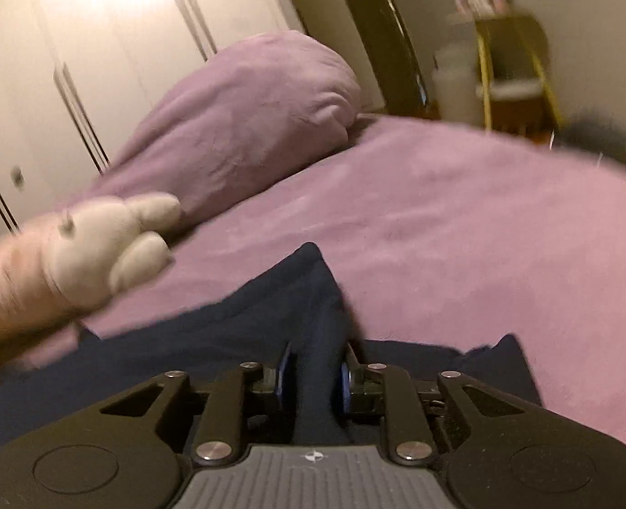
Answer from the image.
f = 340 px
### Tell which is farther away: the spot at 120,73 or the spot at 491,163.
spot at 120,73

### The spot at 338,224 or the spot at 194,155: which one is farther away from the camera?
spot at 194,155

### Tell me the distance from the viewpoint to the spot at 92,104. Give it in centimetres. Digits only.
146.6

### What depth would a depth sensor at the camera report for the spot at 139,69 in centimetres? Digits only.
146.8

